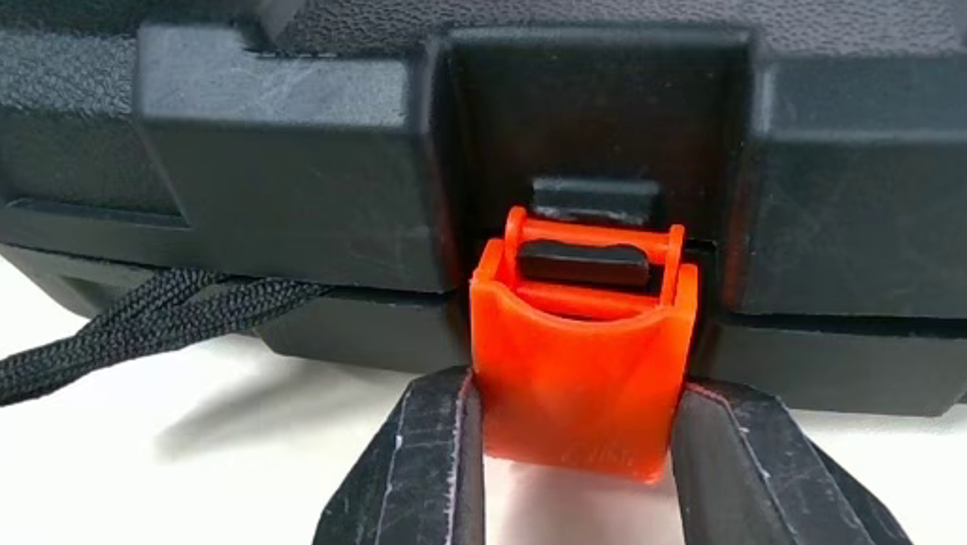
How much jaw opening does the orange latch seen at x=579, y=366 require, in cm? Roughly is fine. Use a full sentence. Side to side, the width of the orange latch seen at x=579, y=366 is about 3cm.
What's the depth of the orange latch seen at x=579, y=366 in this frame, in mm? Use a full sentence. Measured from the camera, the orange latch seen at x=579, y=366 is 93mm away.
